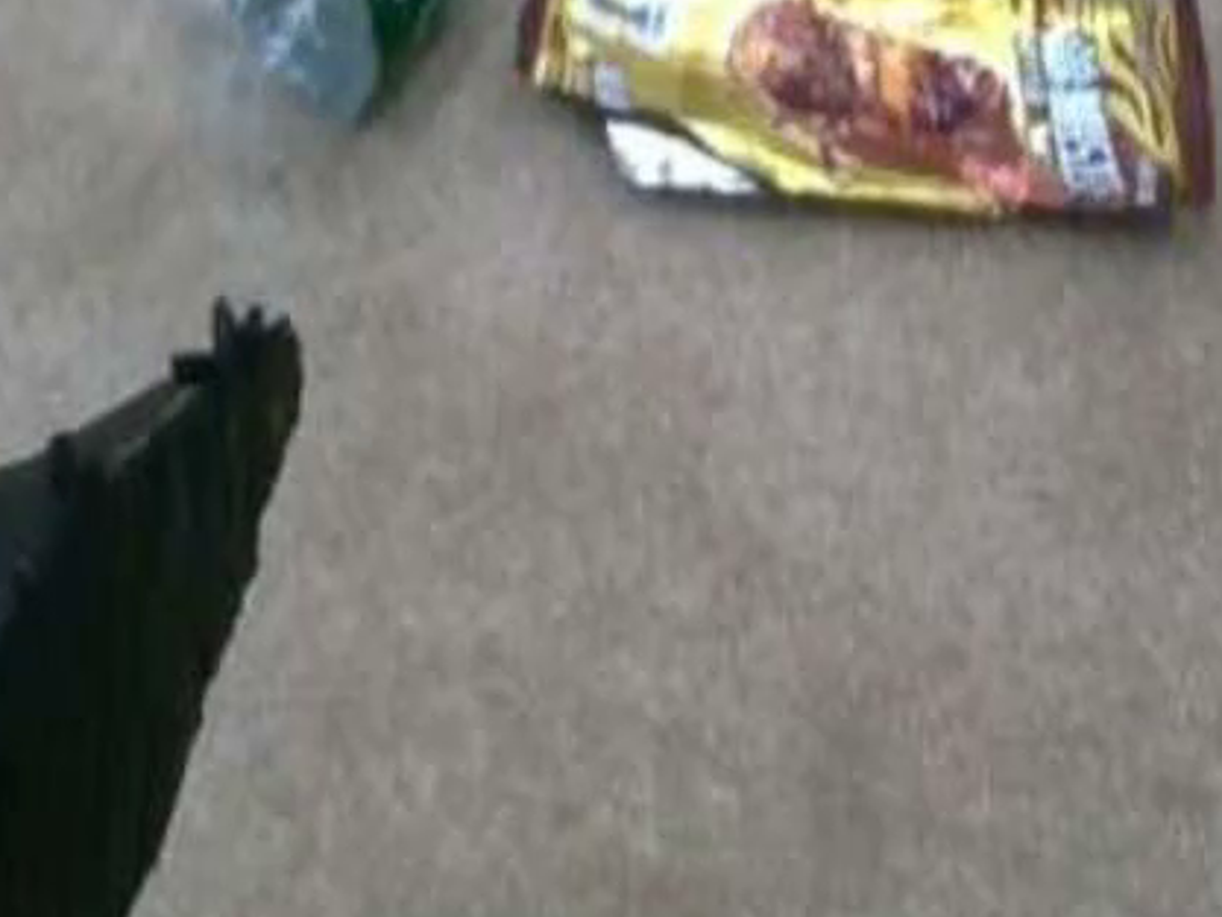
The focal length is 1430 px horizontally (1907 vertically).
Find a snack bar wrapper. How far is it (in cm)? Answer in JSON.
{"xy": [748, 77], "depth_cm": 42.9}
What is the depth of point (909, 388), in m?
0.390
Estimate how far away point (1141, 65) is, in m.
0.433
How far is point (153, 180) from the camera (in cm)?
43.1
